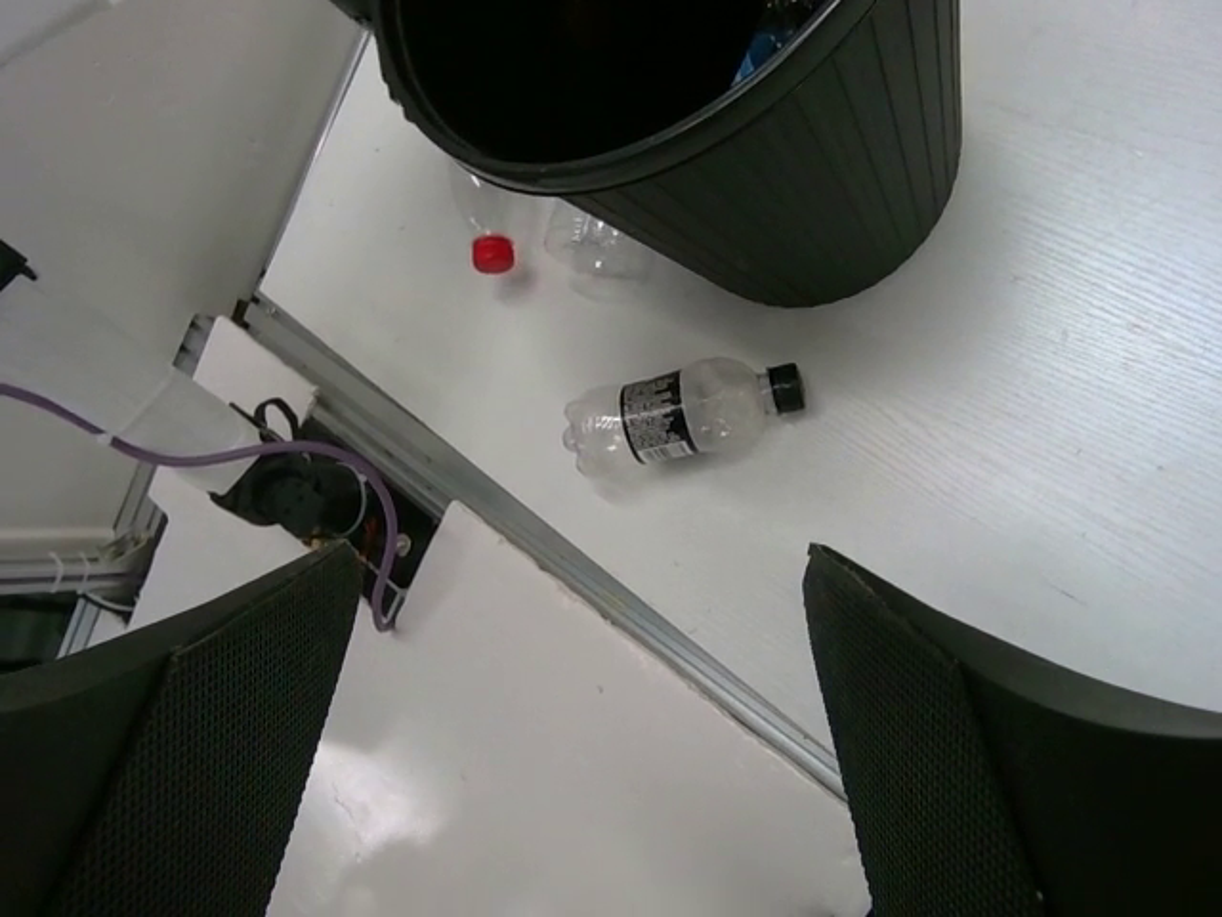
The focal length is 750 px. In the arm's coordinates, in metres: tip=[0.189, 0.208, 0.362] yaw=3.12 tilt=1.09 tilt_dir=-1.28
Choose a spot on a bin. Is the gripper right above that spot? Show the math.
Bin: pixel (795, 182)
Where the gripper would land: (891, 559)
Gap right in the picture: about 0.000 m
Gap up in the picture: about 0.151 m
Picture right, in the arm's axes = (cos(yaw), sin(yaw)) = (cos(3.12), sin(3.12)) = (-1.000, 0.022)
Picture up, in the arm's axes = (-sin(yaw), cos(yaw)) = (-0.022, -1.000)
Move = gap right * picture right + gap up * picture up = 0.000 * (-1.000, 0.022) + 0.151 * (-0.022, -1.000) = (-0.003, -0.151) m
Goal = tip + move = (0.189, 0.208) + (-0.003, -0.151) = (0.186, 0.057) m
Length of the move = sqrt((-0.003)^2 + (-0.151)^2) = 0.151 m
Lined up (within 0.02 m)? 0.151 >= 0.02, so no
